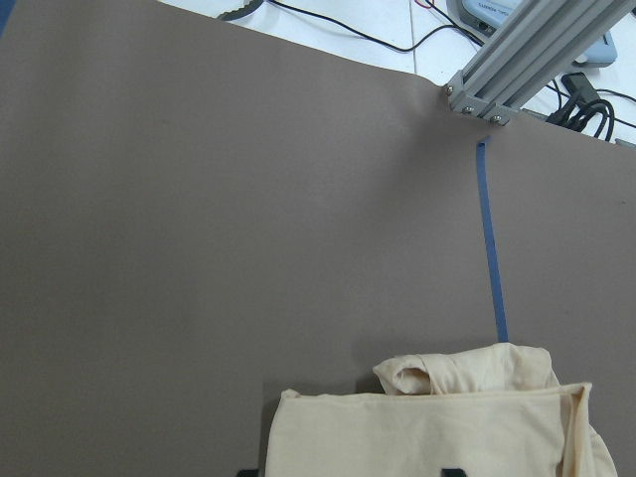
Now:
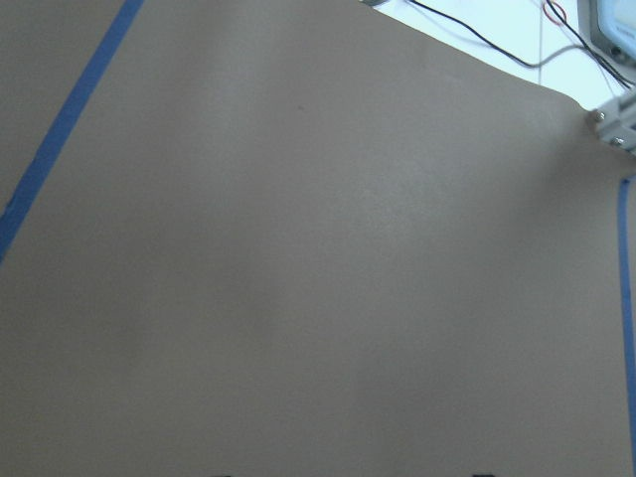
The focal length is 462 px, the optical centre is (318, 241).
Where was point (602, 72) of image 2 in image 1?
[473, 46]
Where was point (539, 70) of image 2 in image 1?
[413, 53]
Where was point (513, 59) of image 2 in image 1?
[387, 46]
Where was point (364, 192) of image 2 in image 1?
[233, 190]
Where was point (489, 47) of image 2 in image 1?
[363, 38]
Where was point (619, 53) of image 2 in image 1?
[486, 26]
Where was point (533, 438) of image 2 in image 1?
[412, 381]
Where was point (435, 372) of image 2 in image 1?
[316, 338]
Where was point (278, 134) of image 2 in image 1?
[143, 150]
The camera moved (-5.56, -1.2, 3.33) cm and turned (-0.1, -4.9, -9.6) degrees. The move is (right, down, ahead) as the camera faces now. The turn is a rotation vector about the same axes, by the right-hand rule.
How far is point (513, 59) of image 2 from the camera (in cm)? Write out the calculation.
In image 1: (387, 46)
Lens distortion: small
Without the rotation = (387, 46) rotated by (0.1, 4.9, 9.6) degrees = (460, 59)
Parallax in x = 460 - 513 = -53 px
Pixels from centre = 460 - 318 = 142 px
Depth = (focal length * move right - pixels from centre * move ahead) / parallax = (462 * (-5.56) - 142 * 3.33) / (-53) = (-2568.72 - 472.86) / (-53) = -3041.58 / (-53) = 57.4 cm
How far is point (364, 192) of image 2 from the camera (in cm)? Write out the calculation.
In image 1: (233, 190)
Lens distortion: small
Without the rotation = (233, 190) rotated by (0.1, 4.9, 9.6) degrees = (283, 180)
Parallax in x = 283 - 364 = -81 px
Pixels from centre = 283 - 318 = -35 px
Depth = (focal length * move right - pixels from centre * move ahead) / parallax = (462 * (-5.56) - (-35) * 3.33) / (-81) = (-2568.72 - (-116.55)) / (-81) = -2452.17 / (-81) = 30.3 cm
